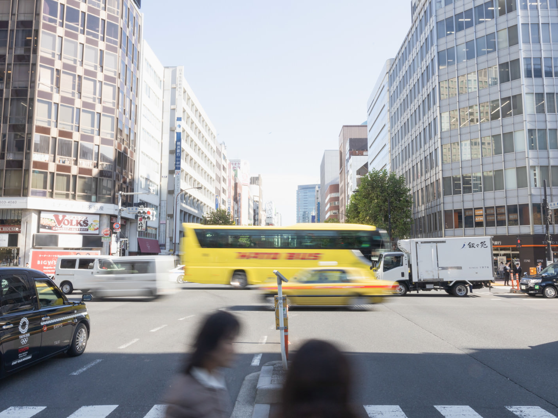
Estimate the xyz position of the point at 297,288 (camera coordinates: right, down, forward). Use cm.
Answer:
(68, 289, 1632)

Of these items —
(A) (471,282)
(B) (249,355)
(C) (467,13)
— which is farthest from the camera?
(C) (467,13)

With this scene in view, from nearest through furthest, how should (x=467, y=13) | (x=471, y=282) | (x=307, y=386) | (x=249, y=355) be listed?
(x=307, y=386), (x=249, y=355), (x=471, y=282), (x=467, y=13)

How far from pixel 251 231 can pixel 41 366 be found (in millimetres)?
18717

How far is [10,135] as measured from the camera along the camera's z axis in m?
37.9

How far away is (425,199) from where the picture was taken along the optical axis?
5571cm

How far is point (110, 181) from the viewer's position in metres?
42.7

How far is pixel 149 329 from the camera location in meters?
12.3

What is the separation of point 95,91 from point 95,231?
1293 cm

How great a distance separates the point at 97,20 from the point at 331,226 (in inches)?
1259

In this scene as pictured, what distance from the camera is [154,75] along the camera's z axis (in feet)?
194

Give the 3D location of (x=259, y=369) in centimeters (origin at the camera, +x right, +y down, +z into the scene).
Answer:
(-33, 275, 773)

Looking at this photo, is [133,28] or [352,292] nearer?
[352,292]

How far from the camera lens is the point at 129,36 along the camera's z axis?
4749cm

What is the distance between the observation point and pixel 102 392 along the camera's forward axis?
6.53m

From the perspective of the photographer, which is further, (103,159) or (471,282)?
(103,159)

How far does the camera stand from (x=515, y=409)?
576 cm

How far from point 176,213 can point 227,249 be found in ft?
123

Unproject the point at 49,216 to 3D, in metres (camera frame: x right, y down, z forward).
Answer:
(-19.23, 0.65, 38.22)

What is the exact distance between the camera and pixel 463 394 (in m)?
6.42

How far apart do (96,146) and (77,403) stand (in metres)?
39.3

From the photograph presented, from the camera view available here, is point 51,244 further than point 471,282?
Yes

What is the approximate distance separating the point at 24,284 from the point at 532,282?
79.0 ft
